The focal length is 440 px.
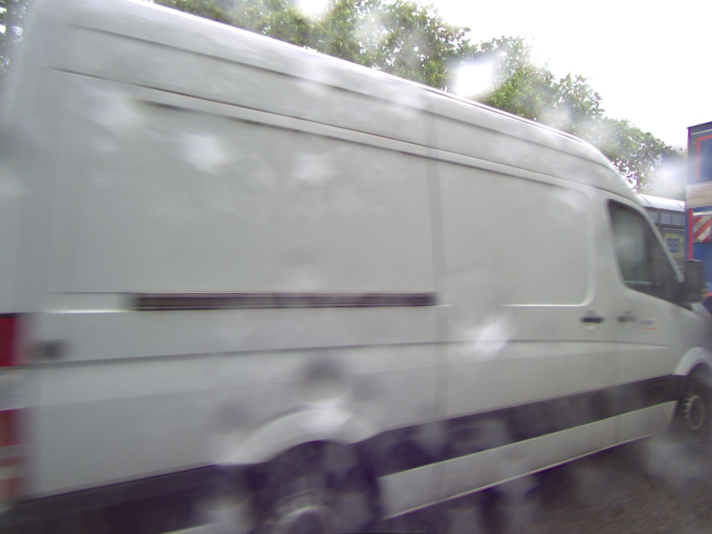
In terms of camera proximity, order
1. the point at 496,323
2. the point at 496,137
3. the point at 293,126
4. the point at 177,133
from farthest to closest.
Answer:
the point at 496,137, the point at 496,323, the point at 293,126, the point at 177,133

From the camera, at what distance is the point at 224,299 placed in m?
1.78

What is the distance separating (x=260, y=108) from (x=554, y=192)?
1.95m

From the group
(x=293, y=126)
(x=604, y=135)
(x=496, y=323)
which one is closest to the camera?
(x=293, y=126)

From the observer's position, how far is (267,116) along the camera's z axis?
1.95 m

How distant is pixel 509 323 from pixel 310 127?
153 centimetres

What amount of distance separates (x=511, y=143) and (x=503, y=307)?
1.01 meters

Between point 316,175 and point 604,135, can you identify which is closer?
point 316,175

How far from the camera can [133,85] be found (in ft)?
5.51

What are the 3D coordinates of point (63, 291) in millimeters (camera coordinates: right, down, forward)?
(-934, 78, 1477)

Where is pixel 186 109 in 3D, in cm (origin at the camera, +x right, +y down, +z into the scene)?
(-67, -60, 180)

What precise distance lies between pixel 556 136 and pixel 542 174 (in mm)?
319

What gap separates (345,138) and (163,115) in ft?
2.54

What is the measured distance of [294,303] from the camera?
1.94 metres

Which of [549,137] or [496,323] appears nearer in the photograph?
[496,323]

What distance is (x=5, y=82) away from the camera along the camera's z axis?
152 centimetres

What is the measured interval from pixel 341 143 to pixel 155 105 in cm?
79

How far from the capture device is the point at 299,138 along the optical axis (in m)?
2.00

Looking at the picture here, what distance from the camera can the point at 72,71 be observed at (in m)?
1.65

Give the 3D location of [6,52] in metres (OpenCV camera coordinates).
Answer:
(-1.13, -0.67, 1.52)

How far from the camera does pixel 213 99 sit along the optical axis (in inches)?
73.1

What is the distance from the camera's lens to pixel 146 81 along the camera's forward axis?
1.70 meters

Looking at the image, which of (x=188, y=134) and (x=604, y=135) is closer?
(x=188, y=134)
